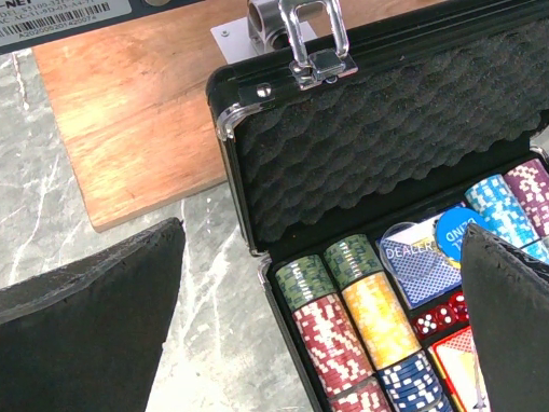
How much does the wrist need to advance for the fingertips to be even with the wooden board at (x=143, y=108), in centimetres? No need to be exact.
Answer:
25 cm
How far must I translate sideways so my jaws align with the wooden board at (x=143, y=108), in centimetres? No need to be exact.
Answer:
19 cm to the left
